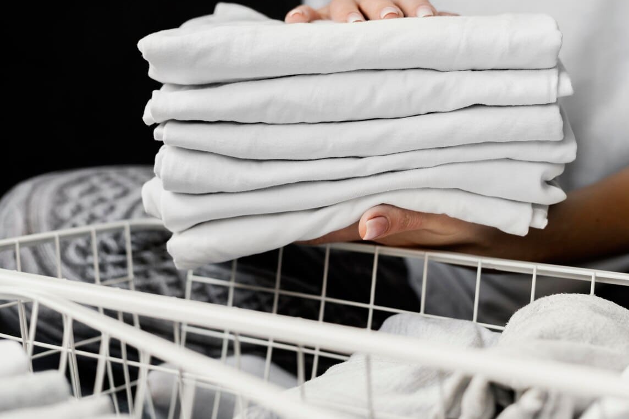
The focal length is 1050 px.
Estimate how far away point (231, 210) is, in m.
0.593
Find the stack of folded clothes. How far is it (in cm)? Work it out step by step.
Position in the image: (351, 125)
Edge pixels: (156, 137), (560, 110)
Size in the image = √((560 - 156)² + (137 - 110)²) = 405 px
True size ≈ 22.5 cm
Depth = focal length × true size / size in the image = 1050 × 22.5 / 405 = 58.3 cm
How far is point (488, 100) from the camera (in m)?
0.581
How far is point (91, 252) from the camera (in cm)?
78.9
